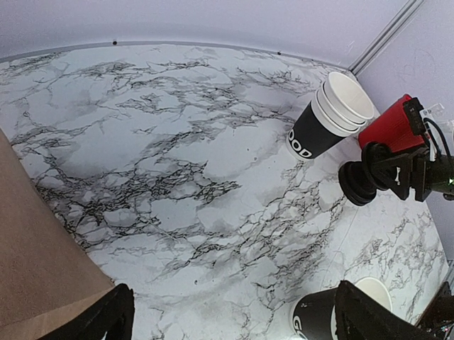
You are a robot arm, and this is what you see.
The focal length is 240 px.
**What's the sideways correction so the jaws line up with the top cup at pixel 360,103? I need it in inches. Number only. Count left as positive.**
-7.4

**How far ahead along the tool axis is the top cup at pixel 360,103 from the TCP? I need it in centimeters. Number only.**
26.4

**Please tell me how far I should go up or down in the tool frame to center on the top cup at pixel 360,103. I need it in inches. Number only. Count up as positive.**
2.2

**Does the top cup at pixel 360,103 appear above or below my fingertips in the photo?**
above

